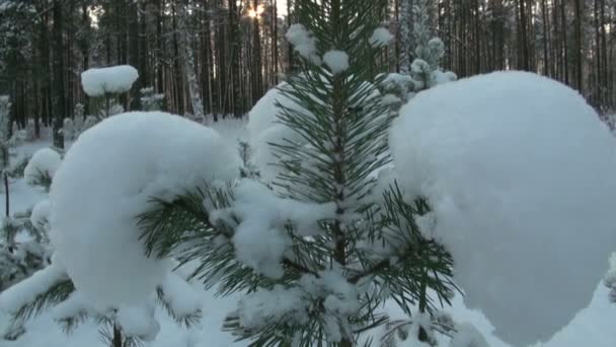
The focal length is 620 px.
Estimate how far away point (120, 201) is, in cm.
78.8
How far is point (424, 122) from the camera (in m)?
0.72
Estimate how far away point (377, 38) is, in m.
0.80
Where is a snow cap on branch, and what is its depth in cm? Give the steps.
Location: (127, 194)
Endpoints: (72, 279), (179, 117)
Size in the image = sqrt((179 - 72)^2 + (279 - 117)^2) = 194 px
True size: about 25.0 cm
Depth = focal length * true size / size in the image = 620 * 25.0 / 194 = 79.9 cm
